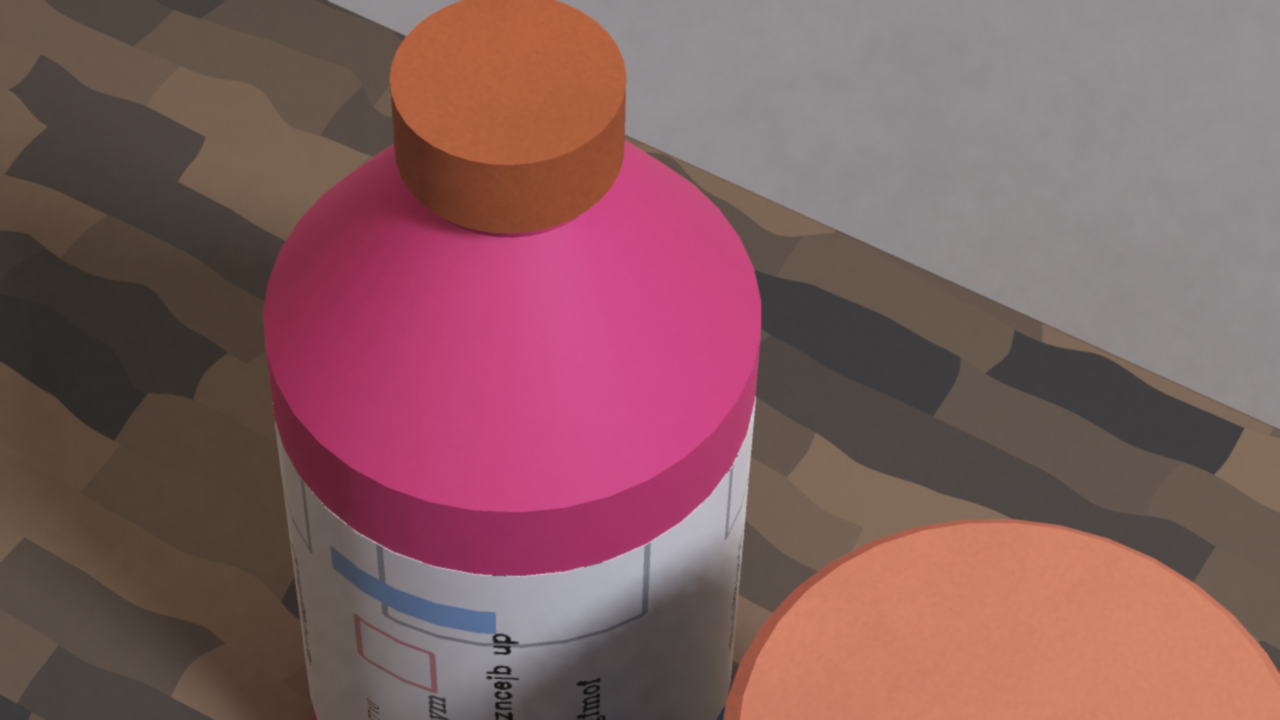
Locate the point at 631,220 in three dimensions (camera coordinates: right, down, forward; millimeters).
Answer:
(-1, -18, 377)

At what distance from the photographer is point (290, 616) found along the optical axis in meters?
0.493

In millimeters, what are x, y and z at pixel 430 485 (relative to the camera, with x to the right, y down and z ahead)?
(-28, 17, 378)

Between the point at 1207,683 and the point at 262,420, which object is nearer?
the point at 1207,683

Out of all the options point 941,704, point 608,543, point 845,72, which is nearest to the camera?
point 941,704

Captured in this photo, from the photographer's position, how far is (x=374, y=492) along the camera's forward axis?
0.383 metres

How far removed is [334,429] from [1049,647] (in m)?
0.100

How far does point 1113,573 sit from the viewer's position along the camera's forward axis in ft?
1.172

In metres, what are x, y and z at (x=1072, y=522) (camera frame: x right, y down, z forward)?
(0.077, 0.029, 0.509)

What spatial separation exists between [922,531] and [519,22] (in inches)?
3.28

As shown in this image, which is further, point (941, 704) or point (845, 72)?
point (845, 72)

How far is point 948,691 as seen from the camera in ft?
1.135

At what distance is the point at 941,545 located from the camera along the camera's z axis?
0.359 meters

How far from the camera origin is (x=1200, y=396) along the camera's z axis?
52.7 cm

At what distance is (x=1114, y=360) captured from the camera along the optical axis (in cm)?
53.2

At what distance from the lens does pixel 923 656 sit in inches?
13.74

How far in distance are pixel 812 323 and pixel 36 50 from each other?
16.8cm

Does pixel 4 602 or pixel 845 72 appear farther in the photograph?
pixel 845 72

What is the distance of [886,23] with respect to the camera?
184.8 centimetres

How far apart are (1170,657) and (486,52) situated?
114 mm

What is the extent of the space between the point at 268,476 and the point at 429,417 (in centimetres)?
14.1

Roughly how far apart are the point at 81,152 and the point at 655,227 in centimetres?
21.0

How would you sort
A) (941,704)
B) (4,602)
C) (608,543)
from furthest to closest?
(4,602) > (608,543) > (941,704)
